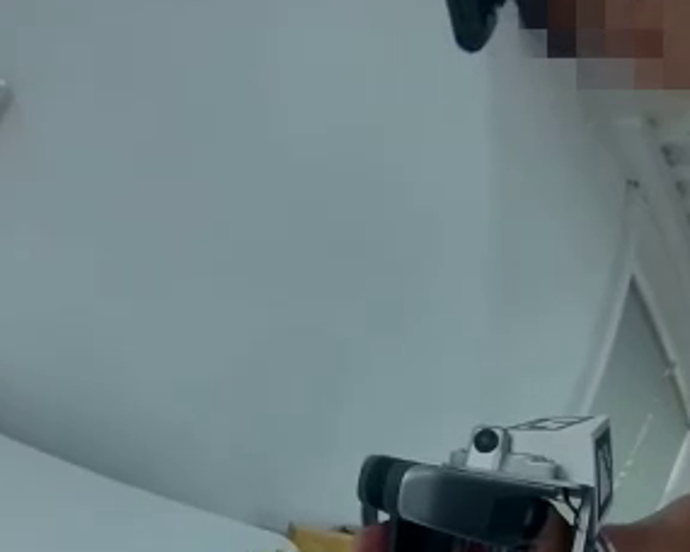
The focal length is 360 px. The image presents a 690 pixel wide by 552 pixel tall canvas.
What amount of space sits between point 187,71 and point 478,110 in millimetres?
810

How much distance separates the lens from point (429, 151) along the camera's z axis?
98.7 centimetres

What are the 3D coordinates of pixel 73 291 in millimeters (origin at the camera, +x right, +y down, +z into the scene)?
(-472, 5, 539)

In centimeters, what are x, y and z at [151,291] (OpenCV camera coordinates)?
(-35.1, 1.6, 61.3)

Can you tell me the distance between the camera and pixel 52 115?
541mm

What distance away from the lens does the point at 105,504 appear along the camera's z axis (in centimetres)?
40.1

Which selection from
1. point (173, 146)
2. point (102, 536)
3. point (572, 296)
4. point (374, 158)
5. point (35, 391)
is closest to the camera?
point (102, 536)

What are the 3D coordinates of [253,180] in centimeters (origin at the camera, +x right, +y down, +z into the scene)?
(-17.7, -19.7, 73.5)

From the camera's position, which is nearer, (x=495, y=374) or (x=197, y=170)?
(x=197, y=170)

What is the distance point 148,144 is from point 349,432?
0.760m

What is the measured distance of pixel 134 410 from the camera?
1.879ft

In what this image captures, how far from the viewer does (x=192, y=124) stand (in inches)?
26.72

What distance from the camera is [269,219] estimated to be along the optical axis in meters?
0.748

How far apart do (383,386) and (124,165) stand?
745 millimetres

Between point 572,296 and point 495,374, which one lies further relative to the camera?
point 572,296

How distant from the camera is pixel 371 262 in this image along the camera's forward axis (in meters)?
0.873

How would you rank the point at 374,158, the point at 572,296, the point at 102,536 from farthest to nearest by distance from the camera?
the point at 572,296 > the point at 374,158 > the point at 102,536

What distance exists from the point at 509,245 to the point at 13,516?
4.350 ft

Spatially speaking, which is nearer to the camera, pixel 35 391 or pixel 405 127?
pixel 35 391

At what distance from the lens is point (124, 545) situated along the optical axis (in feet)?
1.122

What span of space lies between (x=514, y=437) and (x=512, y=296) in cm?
100.6

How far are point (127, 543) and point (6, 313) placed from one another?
1.501ft

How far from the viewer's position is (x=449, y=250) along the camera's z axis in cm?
100.6
